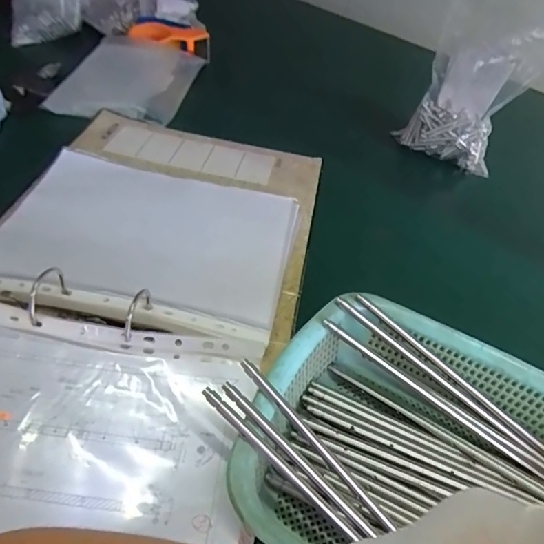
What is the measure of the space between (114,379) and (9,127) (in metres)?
0.429

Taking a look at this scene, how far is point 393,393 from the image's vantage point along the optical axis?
16.35 inches

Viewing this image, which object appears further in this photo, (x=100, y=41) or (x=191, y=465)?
(x=100, y=41)

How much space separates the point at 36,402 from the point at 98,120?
0.446 metres

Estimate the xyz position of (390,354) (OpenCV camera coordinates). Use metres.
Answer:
(0.108, 0.076, 0.412)

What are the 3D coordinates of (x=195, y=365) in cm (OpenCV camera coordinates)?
(-6.3, 7.8, 37.1)

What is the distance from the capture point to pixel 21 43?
2.435 ft

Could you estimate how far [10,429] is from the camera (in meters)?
0.313

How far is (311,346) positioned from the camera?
361 millimetres

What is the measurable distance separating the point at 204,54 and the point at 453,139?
1.471ft

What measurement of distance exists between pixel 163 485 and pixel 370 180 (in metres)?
0.580

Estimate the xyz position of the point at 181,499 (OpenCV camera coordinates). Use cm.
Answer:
(-6.1, 15.4, 30.3)

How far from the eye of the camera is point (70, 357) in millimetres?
359

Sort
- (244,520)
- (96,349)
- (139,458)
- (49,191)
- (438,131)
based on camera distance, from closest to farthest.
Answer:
(244,520), (139,458), (96,349), (49,191), (438,131)

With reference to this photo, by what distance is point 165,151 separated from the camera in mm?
623

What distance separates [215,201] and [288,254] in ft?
0.393

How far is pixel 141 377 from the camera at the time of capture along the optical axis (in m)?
0.360

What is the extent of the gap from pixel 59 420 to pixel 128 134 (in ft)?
1.399

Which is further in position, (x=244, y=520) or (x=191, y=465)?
(x=191, y=465)

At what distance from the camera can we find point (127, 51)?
70.8 centimetres

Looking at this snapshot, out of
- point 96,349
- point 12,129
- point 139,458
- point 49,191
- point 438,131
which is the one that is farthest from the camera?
point 438,131

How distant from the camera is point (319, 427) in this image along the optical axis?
1.170 feet

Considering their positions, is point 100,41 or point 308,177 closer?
point 308,177
